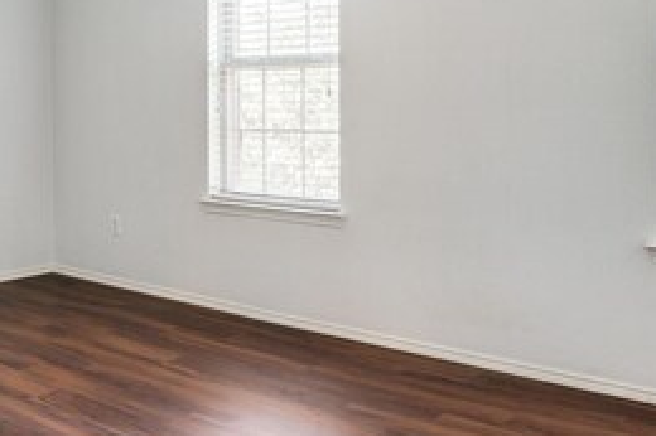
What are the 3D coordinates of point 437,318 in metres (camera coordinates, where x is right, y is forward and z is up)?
(0.49, 3.77, -0.43)

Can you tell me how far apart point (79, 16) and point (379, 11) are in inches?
93.9

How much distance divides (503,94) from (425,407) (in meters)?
1.29

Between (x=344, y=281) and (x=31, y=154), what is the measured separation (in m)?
2.56

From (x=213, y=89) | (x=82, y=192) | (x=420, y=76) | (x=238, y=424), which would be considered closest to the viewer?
(x=238, y=424)

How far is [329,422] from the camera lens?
3.06 meters

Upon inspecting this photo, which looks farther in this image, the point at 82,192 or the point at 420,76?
the point at 82,192

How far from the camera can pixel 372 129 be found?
3.90m

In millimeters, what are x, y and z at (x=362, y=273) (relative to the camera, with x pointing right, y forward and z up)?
(161, 4021, -250)

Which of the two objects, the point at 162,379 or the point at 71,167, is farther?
the point at 71,167

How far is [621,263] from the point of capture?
3207 millimetres

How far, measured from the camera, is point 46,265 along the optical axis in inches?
221

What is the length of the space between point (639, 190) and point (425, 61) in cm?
108

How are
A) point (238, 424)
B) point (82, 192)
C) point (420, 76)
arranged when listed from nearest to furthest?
point (238, 424) < point (420, 76) < point (82, 192)

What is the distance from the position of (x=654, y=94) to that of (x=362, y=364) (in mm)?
1657

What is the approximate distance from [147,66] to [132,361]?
6.24 feet

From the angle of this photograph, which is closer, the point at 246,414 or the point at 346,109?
the point at 246,414

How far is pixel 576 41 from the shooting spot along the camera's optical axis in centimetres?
320

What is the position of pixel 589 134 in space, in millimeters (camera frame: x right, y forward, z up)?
(1014, 3220, 332)

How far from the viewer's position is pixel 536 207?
134 inches

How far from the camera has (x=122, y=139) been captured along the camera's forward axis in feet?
16.7

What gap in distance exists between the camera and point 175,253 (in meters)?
4.86

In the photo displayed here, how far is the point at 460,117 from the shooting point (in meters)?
3.58
